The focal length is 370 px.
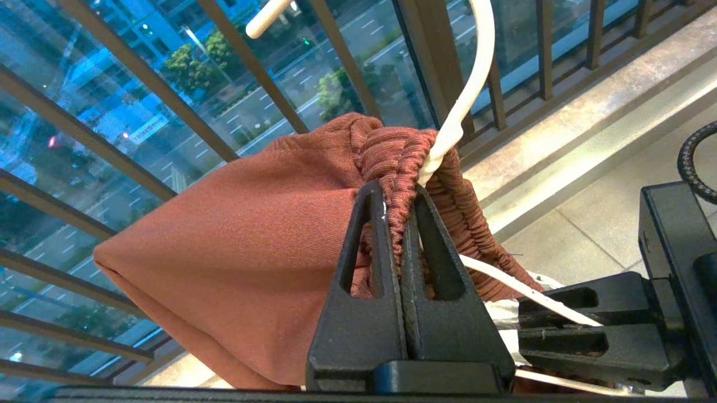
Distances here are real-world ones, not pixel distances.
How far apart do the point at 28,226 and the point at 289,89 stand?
51.6cm

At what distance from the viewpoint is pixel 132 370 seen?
3.102 feet

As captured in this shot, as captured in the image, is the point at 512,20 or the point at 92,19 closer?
the point at 92,19

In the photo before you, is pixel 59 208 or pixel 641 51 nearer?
pixel 59 208

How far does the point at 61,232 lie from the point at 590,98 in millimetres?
1231

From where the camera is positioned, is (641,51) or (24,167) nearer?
(24,167)

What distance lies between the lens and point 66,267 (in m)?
0.705

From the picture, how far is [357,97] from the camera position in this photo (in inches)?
27.70

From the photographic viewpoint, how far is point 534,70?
898mm

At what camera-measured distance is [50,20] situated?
19.21 inches

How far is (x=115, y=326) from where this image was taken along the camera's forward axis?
2.750 ft

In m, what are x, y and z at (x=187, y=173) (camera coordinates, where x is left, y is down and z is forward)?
(0.319, -0.065, 0.684)

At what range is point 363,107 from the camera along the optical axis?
28.21 inches

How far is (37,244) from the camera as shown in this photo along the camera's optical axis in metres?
0.659

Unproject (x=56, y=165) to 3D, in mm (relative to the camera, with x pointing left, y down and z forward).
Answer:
(500, -71, 601)

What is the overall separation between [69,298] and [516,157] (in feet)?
3.512

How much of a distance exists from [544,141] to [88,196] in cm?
101.5
